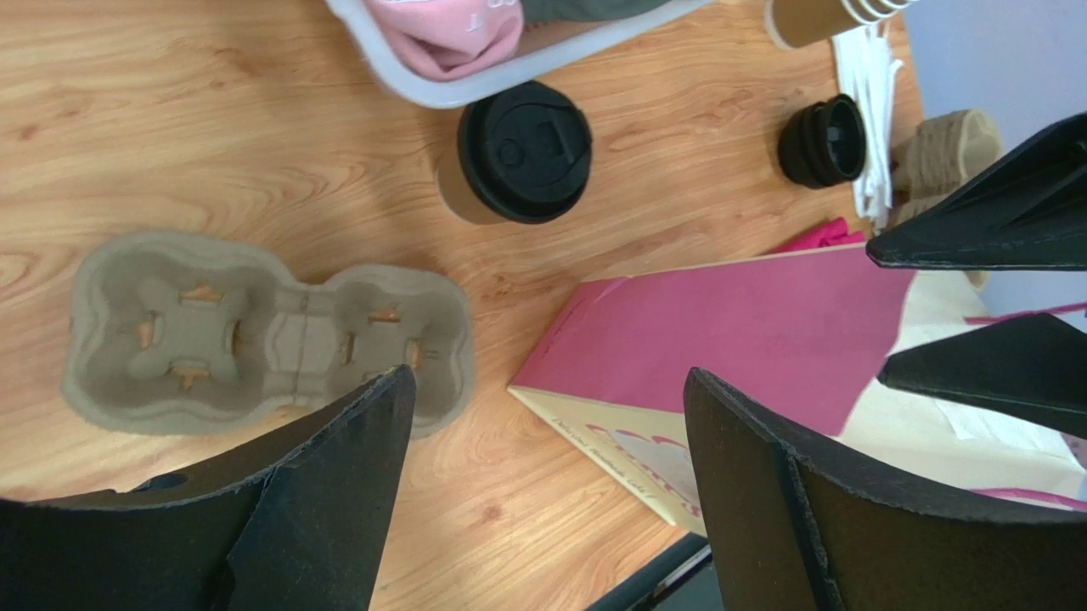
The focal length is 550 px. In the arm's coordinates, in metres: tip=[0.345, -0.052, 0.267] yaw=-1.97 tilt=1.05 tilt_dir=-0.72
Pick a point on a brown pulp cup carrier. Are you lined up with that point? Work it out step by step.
Brown pulp cup carrier: pixel (213, 342)
Where the gripper would land if lowered straight down: (369, 368)
Gap right in the image ≈ -0.092 m
Gap up in the image ≈ 0.015 m
Image right, in the arm's axes = (cos(yaw), sin(yaw)) = (cos(-1.97), sin(-1.97)) = (-0.389, -0.921)
Image up, in the arm's axes = (-sin(yaw), cos(yaw)) = (0.921, -0.389)
Move = gap right × image right + gap up × image up = -0.092 × (-0.389, -0.921) + 0.015 × (0.921, -0.389) = (0.050, 0.079) m
Target = tip + move = (0.345, -0.052) + (0.050, 0.079) = (0.395, 0.027) m
Length of the move = √(0.050² + 0.079²) = 0.093 m
Lined up (within 0.02 m)? 0.093 ≥ 0.02, so no
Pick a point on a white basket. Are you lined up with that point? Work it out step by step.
White basket: pixel (556, 43)
Where the gripper would land if lowered straight down: (369, 368)
Gap right in the image ≈ 0.083 m
Gap up in the image ≈ 0.201 m
Image right, in the arm's axes = (cos(yaw), sin(yaw)) = (cos(-1.97), sin(-1.97)) = (-0.389, -0.921)
Image up, in the arm's axes = (-sin(yaw), cos(yaw)) = (0.921, -0.389)
Move = gap right × image right + gap up × image up = 0.083 × (-0.389, -0.921) + 0.201 × (0.921, -0.389) = (0.153, -0.155) m
Target = tip + move = (0.345, -0.052) + (0.153, -0.155) = (0.498, -0.207) m
Length of the move = √(0.153² + (-0.155)²) = 0.218 m
Lined up (within 0.02 m)? 0.218 ≥ 0.02, so no
